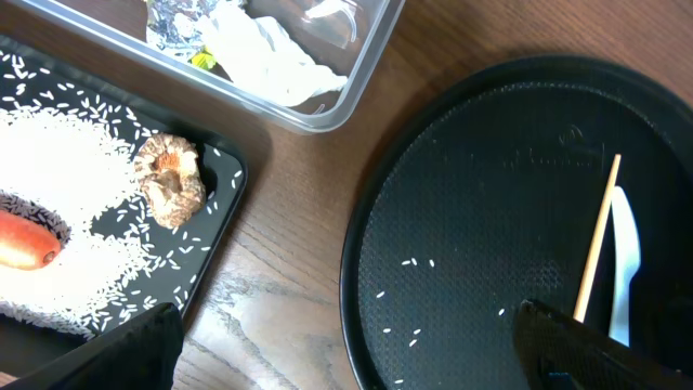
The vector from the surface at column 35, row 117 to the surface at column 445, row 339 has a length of 34.8 centimeters.
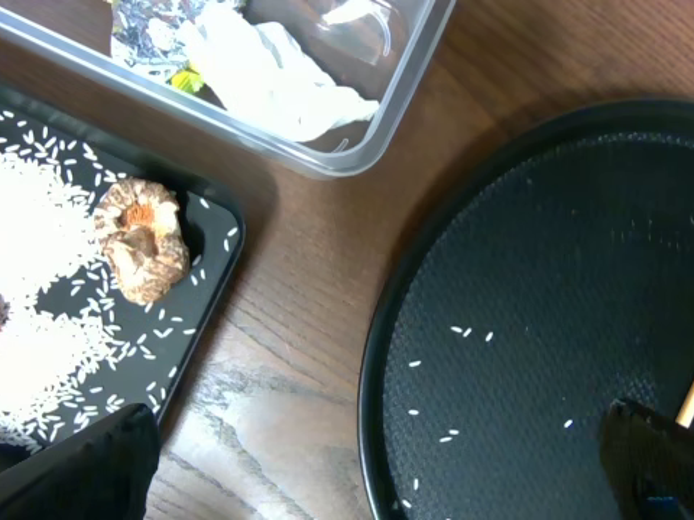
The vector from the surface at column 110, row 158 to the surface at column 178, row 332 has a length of 10.3 centimeters.
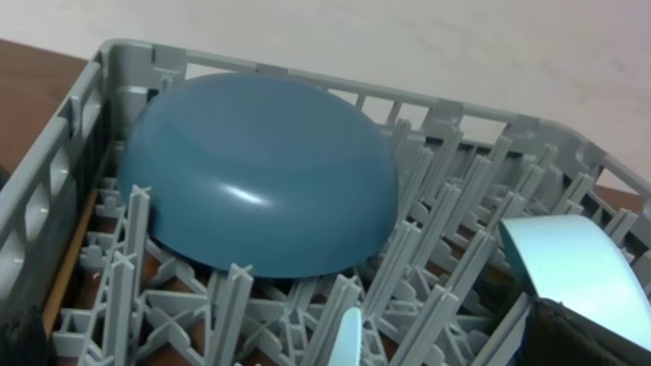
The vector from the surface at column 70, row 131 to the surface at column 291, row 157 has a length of 14.5 centimeters.
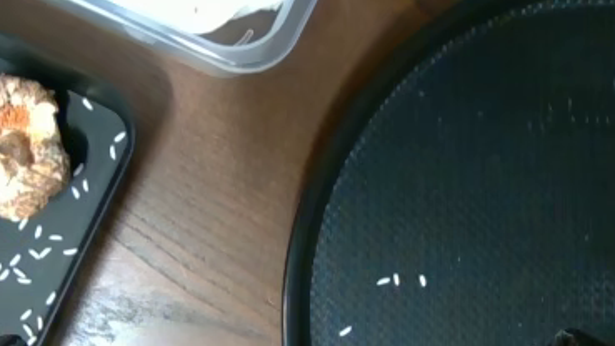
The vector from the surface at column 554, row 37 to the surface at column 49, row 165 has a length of 26.5 centimeters.
